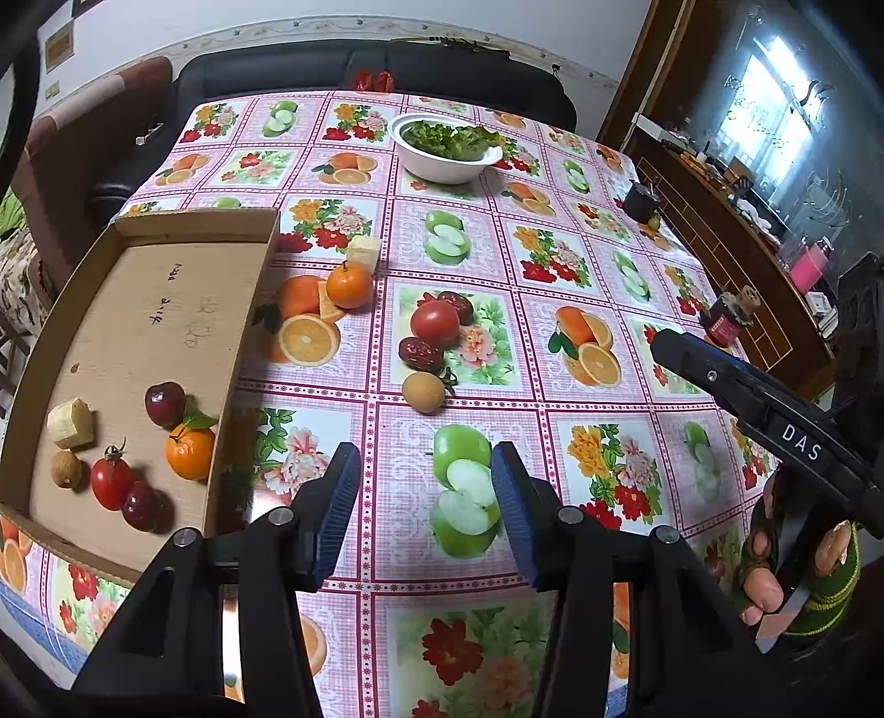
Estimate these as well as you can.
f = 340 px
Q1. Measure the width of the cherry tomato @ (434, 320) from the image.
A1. Around 35 millimeters.

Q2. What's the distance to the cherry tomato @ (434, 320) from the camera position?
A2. Around 238 millimeters.

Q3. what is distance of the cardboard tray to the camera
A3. Around 223 millimeters.

